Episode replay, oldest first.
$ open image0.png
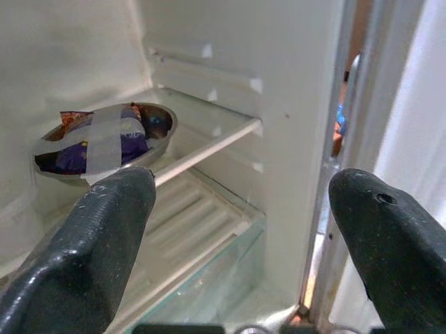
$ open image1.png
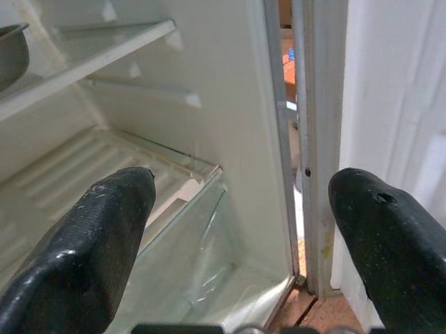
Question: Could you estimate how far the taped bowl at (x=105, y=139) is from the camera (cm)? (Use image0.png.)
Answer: 31.3 cm

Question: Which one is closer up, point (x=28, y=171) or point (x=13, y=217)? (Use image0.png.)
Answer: point (x=13, y=217)

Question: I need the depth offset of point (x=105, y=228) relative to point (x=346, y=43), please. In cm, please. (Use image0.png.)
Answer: -18.7 cm

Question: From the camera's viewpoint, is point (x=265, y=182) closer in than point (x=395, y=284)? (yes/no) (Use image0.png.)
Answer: no

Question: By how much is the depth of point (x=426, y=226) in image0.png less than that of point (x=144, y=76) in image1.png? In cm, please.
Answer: 27.4 cm

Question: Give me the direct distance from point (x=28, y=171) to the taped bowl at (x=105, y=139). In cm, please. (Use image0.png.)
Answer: 7.8 cm

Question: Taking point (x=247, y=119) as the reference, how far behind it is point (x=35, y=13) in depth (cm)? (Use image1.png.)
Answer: 9.7 cm

